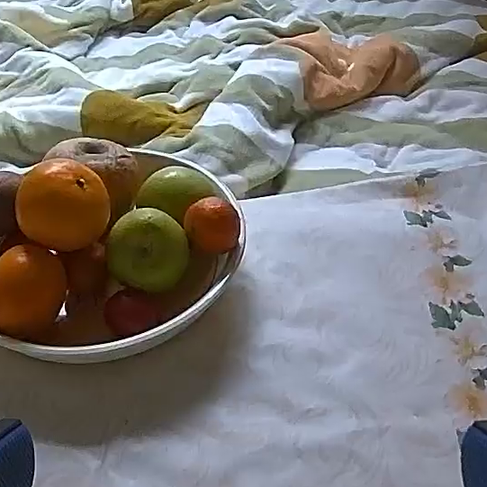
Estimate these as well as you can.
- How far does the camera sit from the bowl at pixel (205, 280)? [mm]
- 412 millimeters
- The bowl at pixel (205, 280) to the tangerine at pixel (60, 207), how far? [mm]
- 99 millimeters
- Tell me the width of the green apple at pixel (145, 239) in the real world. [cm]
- 5.1 centimeters
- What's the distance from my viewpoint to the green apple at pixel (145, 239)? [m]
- 0.391 meters
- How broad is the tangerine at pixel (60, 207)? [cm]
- 5.7 centimeters
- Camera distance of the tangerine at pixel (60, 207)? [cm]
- 37.6 centimeters
